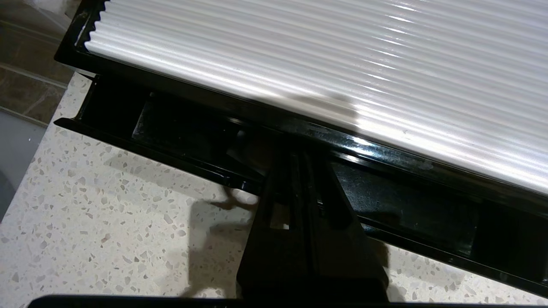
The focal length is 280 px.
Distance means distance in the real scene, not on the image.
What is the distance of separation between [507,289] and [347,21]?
6.51 inches

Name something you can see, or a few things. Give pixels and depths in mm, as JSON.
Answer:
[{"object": "white ribbed top panel", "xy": [342, 56], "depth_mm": 106}]

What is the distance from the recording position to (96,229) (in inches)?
6.73

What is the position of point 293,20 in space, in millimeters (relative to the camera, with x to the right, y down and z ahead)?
(8, -55, 110)

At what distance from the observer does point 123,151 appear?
178 mm

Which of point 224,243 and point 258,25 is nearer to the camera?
point 258,25

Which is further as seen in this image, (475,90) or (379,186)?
(379,186)

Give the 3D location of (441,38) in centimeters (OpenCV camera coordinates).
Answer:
(6.3, -4.5, 10.4)

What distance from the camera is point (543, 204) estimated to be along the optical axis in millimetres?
90

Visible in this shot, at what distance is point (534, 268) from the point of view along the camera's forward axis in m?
0.104

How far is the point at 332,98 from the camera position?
0.339 ft

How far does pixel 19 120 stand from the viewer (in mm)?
456

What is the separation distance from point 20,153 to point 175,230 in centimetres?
45.0

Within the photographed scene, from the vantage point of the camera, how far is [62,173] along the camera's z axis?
0.179 metres

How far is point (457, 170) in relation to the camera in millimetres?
93

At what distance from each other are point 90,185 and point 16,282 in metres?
0.073

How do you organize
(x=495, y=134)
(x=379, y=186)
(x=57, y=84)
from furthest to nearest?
1. (x=57, y=84)
2. (x=379, y=186)
3. (x=495, y=134)
